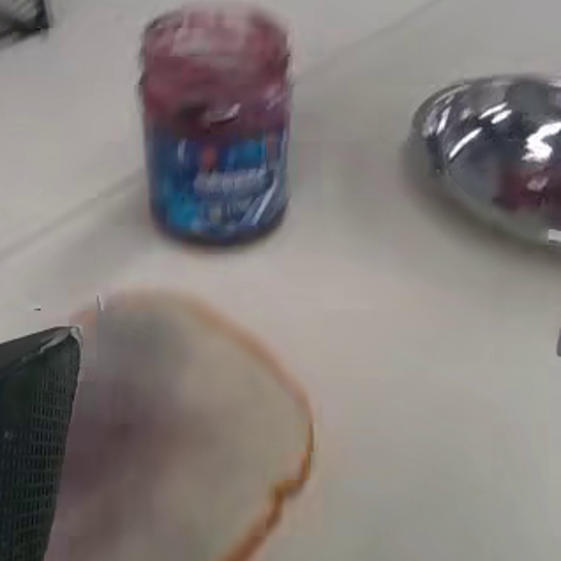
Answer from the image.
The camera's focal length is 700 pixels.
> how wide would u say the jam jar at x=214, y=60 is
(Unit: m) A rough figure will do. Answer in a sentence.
The true width of the jam jar at x=214, y=60 is 0.05 meters.
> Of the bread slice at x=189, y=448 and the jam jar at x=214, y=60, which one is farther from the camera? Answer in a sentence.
Checking the jam jar at x=214, y=60 against the bread slice at x=189, y=448, the farther from the camera turns out to be the jam jar.
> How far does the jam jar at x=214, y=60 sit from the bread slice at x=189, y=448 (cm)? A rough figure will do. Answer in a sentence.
The direct distance between the bread slice at x=189, y=448 and the jam jar at x=214, y=60 works out to 13 centimeters.
